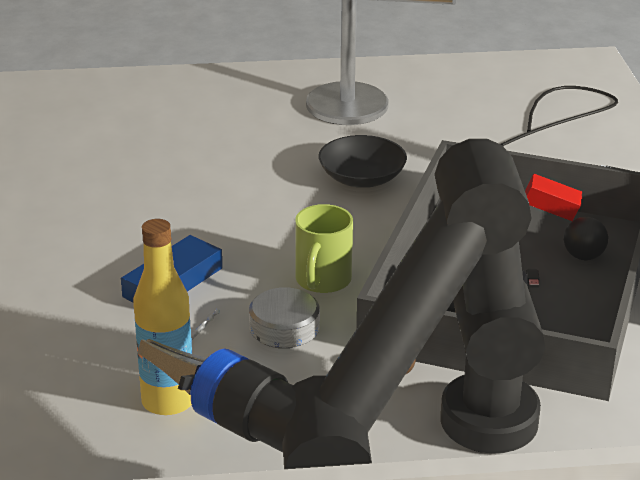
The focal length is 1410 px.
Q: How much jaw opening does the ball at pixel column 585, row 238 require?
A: 0.05m
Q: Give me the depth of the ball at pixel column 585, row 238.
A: 1.79m
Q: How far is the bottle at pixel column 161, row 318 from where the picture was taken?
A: 1.50m
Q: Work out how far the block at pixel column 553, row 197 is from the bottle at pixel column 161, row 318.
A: 0.58m
